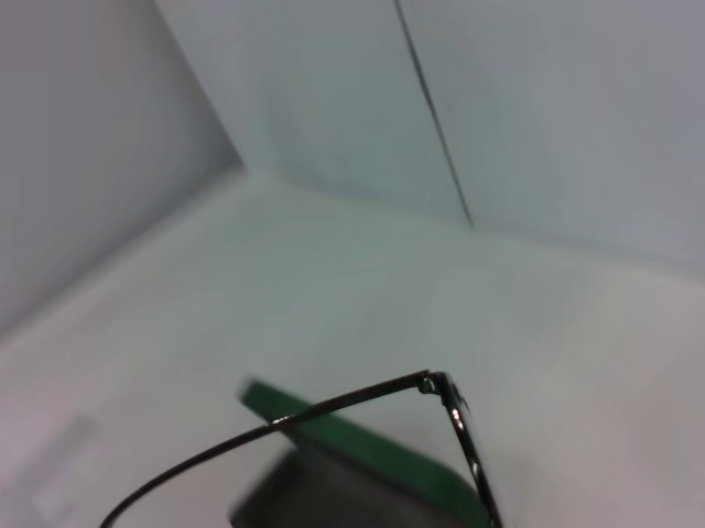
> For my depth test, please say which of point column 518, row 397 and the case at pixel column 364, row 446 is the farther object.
Point column 518, row 397
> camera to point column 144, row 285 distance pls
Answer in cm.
About 76.2 cm
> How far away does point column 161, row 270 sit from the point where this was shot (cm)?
About 77.8 cm
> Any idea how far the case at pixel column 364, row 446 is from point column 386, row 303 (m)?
About 0.228 m
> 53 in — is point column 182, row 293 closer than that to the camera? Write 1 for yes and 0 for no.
1
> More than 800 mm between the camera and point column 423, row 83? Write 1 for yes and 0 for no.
0
